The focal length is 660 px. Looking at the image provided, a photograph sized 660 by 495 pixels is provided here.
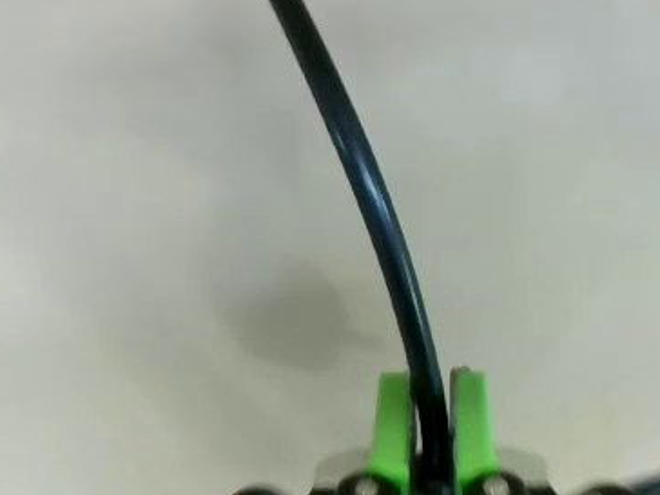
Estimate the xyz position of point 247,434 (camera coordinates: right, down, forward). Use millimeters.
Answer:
(-33, 72, 249)

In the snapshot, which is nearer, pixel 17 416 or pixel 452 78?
pixel 452 78

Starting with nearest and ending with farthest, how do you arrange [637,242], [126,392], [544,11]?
[544,11] → [637,242] → [126,392]

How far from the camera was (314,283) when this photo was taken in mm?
229

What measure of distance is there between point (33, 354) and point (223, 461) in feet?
0.283

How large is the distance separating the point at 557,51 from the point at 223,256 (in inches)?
5.22

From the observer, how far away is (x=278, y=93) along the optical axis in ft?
0.684

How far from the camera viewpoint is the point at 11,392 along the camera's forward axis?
0.245 metres

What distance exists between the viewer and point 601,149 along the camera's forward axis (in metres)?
0.213

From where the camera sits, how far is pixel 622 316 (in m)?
0.232

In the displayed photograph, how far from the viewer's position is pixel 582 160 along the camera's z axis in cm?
21.4

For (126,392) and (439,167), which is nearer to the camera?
(439,167)

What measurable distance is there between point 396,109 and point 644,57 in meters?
0.089

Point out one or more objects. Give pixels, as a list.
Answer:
- cable [325, 93]

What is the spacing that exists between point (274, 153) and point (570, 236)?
0.107 meters

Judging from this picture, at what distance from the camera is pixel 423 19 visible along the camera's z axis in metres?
0.200

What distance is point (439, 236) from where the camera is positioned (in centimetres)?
22.3

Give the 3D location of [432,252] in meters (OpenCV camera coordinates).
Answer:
(0.035, 0.002, 0.225)
